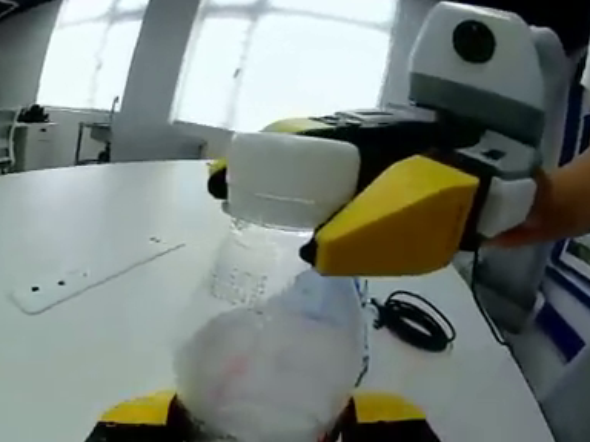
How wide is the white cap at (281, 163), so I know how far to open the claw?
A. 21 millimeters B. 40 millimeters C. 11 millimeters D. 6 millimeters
A
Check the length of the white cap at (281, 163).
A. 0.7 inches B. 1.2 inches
B
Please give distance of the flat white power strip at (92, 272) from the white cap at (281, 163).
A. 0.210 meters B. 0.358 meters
B
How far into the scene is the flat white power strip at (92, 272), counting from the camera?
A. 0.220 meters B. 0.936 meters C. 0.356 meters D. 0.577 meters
C
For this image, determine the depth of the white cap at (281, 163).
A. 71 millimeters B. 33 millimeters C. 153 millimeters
A
